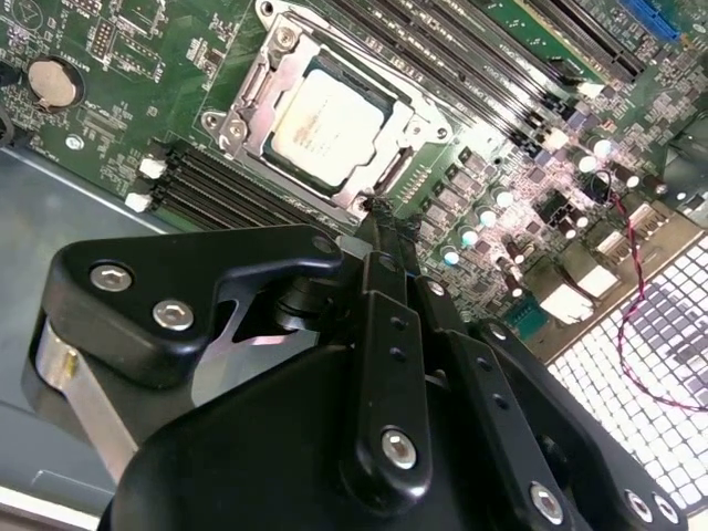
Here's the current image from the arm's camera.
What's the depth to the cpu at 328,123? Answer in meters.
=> Approx. 0.199 meters
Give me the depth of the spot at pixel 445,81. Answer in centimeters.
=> Approx. 19.5 centimeters
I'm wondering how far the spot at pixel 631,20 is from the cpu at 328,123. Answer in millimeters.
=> Approx. 135 millimeters
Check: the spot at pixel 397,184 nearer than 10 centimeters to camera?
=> No
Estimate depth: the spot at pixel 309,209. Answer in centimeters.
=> Approx. 23.0 centimeters
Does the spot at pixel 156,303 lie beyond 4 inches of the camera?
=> No
